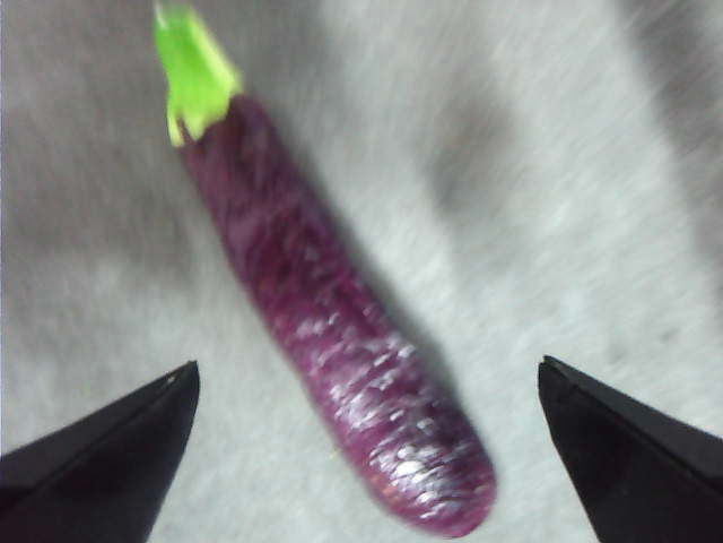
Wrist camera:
Question: Which is closer: the eggplant located at (338, 341), the surface at (175, 479)?
Answer: the eggplant located at (338, 341)

Question: At what distance from the camera does the surface at (259, 157) appear?
Answer: 14.4 cm

Question: Find which of the surface at (170, 424) and the surface at (144, 224) lies farther from the camera.
Answer: the surface at (144, 224)

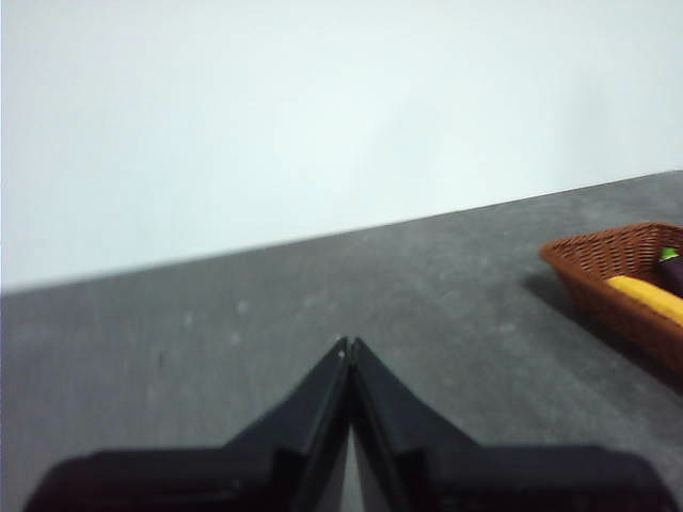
Question: Which is closer: the surface at (495, 262), the basket located at (592, 285)?
Answer: the basket located at (592, 285)

Question: At what distance from the camera does the surface at (592, 363) appear?
Answer: 45.5 cm

Question: Find which of the surface at (348, 82) and the surface at (499, 381) lies farther from the camera.
Answer: the surface at (348, 82)

